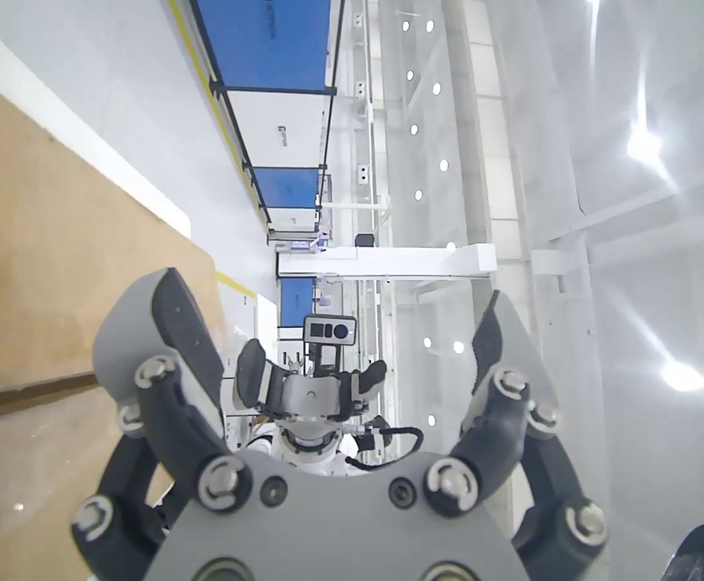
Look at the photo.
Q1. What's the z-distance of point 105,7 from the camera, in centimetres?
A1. 118cm, roughly.

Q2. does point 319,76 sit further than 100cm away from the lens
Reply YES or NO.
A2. YES

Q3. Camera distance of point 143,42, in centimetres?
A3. I'd say 150cm.

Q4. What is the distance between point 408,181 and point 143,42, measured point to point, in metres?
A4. 6.15m or so.

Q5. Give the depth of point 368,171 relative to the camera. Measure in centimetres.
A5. I'd say 691cm.

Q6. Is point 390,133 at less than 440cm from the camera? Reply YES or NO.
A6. NO

